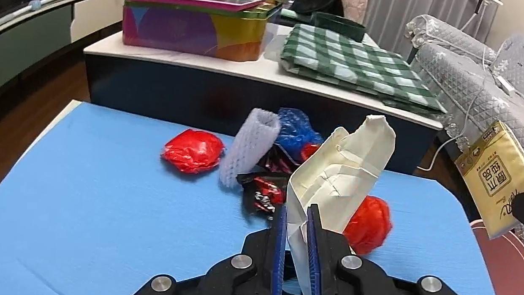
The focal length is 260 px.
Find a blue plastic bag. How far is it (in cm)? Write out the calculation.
Location: (294, 129)
Endpoints: (279, 144), (308, 118)
Span in pixels = √((308 − 279)² + (144 − 118)²) = 39 px
Physical span ≈ 4.8 cm
Depth = focal length × physical span / span in pixels = 260 × 4.8 / 39 = 32.0 cm
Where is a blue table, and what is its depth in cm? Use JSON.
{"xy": [85, 200], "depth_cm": 22.0}
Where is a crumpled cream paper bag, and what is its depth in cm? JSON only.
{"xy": [341, 167], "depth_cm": 13.3}
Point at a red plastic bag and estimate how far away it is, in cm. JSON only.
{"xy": [368, 219], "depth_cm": 22.3}
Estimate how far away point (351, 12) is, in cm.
76.7
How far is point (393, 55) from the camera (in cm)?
52.4
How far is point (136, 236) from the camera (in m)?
0.215
